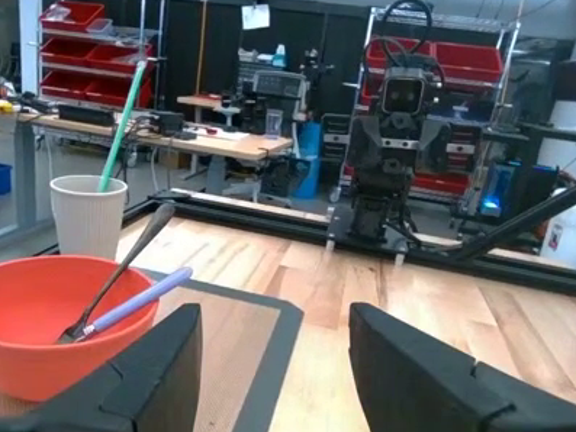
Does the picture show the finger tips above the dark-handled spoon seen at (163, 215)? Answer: no
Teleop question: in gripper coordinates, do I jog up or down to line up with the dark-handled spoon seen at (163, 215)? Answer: down
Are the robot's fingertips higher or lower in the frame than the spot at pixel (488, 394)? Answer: higher
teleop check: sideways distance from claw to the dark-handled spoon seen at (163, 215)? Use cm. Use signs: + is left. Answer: 7.9
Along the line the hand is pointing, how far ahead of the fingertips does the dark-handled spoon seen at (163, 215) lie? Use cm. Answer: 32.4
